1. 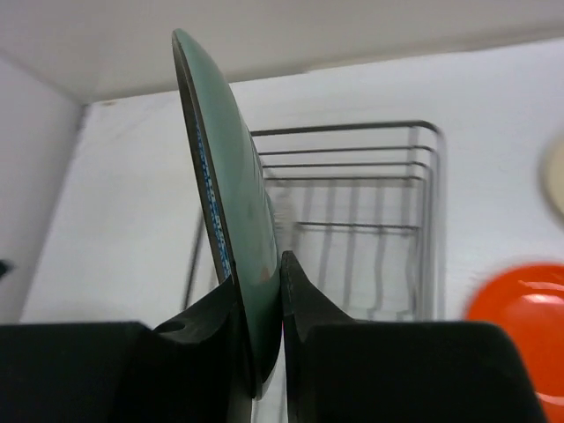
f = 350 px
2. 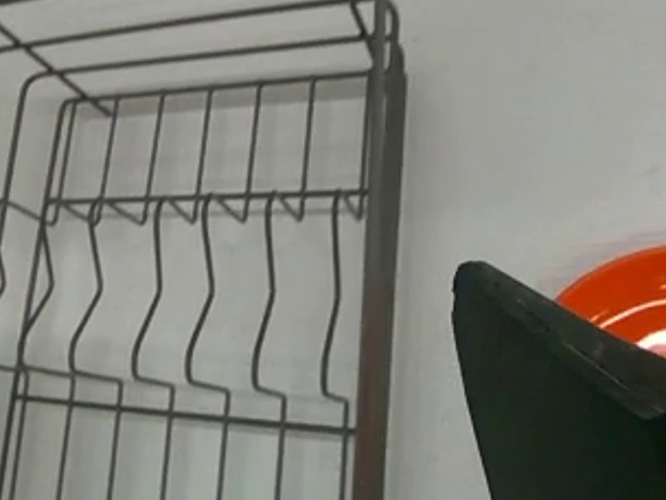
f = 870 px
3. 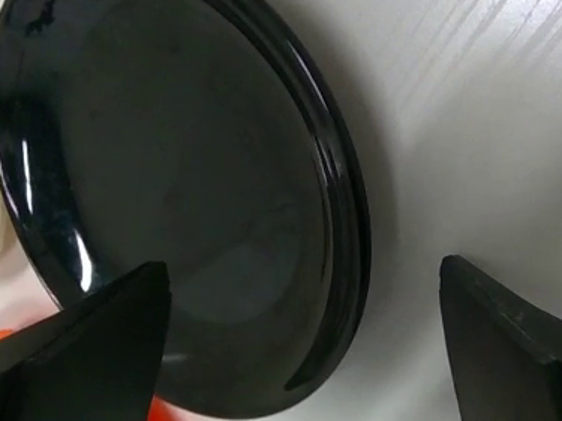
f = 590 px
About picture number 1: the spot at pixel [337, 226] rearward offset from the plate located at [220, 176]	35 cm
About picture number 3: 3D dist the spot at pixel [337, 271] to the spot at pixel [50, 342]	7 cm
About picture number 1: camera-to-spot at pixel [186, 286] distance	49 cm
